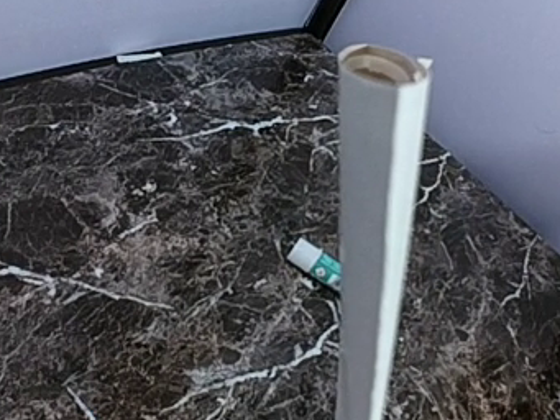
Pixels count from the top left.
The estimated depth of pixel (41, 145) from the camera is 47.5 cm.
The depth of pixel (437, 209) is 67.0 cm.
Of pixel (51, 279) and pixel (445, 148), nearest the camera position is pixel (51, 279).
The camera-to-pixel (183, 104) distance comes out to 60.2 cm.
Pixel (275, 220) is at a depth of 53.8 cm.
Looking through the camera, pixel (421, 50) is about 84.5 cm away.
